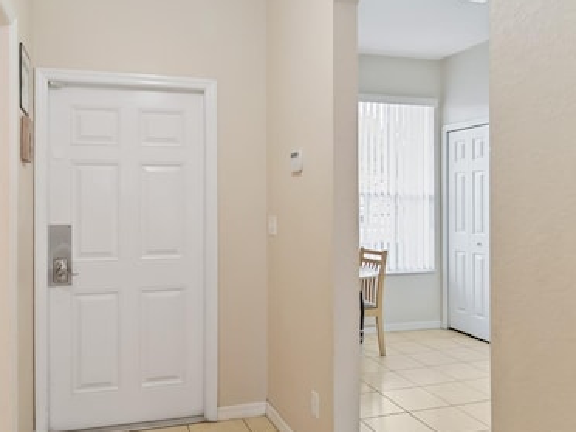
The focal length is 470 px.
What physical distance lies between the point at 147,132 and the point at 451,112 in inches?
135

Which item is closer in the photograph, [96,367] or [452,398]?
[96,367]

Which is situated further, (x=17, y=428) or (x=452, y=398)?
(x=452, y=398)

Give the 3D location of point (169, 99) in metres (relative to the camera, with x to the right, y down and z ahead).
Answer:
(-0.72, -0.70, 2.76)

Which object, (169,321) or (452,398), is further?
(452,398)

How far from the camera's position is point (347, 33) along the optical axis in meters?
2.13

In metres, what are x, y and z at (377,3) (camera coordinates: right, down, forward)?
(0.68, -1.65, 3.72)

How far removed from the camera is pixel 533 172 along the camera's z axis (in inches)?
43.7

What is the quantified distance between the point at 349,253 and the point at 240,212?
0.95 metres

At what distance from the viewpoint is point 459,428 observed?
286 cm

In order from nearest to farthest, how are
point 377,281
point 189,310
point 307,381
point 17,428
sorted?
point 17,428, point 307,381, point 189,310, point 377,281

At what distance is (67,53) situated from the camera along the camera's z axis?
251 cm

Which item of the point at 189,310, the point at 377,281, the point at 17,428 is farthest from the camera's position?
the point at 377,281

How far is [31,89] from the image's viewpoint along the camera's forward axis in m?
2.37

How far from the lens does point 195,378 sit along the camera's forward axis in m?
2.83

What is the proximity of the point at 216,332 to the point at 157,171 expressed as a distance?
1.04 meters

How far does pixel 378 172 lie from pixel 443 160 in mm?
740

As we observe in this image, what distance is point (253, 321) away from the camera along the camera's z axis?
2909 mm

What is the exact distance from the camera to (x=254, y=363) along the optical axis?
2914 millimetres

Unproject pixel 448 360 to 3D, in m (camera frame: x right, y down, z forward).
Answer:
(1.33, 1.22, 4.10)

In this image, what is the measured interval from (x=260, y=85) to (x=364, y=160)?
2.15m

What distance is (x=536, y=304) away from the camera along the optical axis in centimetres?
111

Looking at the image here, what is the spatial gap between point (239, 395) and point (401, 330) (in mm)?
2579
